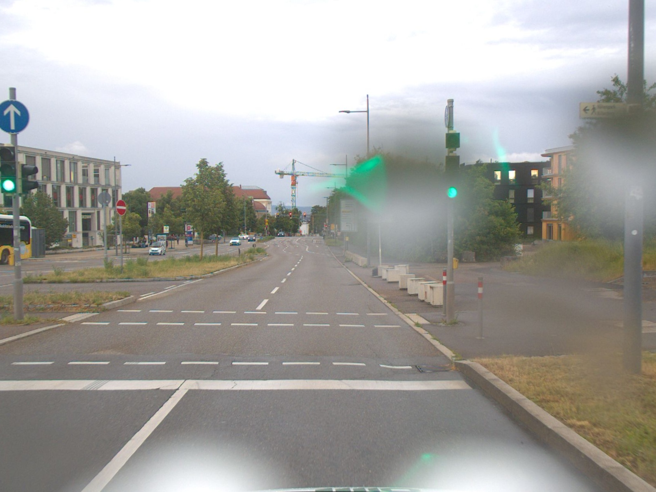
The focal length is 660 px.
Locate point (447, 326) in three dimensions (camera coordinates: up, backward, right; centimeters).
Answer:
(-147, -1261, 227)

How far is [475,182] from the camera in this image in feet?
159

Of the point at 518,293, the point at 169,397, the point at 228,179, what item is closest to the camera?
the point at 169,397

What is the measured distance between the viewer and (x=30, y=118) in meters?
12.2

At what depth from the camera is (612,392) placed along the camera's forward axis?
6.50 metres

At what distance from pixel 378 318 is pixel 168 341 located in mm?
5111

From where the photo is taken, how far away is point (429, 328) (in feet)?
40.1

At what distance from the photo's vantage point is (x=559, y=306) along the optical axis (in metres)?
15.4

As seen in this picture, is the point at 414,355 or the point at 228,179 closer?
the point at 414,355

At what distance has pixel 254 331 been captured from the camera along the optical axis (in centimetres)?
1163

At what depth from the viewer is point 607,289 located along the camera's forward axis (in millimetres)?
19884

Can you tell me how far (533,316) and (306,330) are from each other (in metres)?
4.81

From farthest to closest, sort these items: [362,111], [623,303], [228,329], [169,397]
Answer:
[362,111] → [623,303] → [228,329] → [169,397]

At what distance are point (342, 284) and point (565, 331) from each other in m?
15.9

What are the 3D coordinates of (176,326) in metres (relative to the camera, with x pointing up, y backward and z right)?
(-1.41, -12.21, -2.78)

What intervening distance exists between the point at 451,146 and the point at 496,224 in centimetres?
3432

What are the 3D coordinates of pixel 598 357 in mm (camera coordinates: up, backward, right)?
(-1340, -8318, 3411)

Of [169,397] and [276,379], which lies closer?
[169,397]

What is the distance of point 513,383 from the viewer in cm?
703

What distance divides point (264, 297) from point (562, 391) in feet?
43.5

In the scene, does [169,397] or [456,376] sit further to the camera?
[456,376]

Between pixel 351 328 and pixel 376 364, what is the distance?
337cm

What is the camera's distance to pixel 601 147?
26.8 meters
